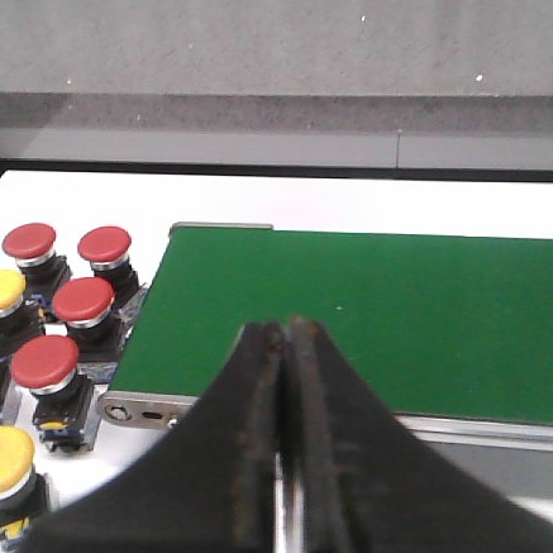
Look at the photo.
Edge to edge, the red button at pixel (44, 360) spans 38 millimeters.
